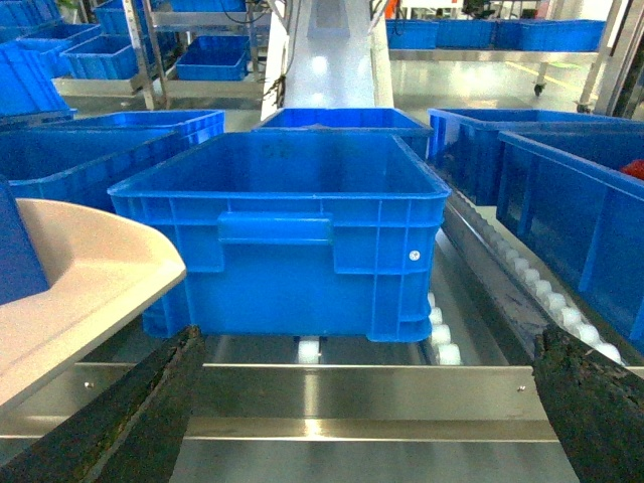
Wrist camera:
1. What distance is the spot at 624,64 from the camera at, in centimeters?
97.4
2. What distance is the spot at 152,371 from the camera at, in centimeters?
7.9
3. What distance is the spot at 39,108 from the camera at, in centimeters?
106.2
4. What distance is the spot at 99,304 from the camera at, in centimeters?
28.0
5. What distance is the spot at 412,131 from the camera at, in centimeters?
77.6
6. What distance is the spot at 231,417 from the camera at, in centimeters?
39.4
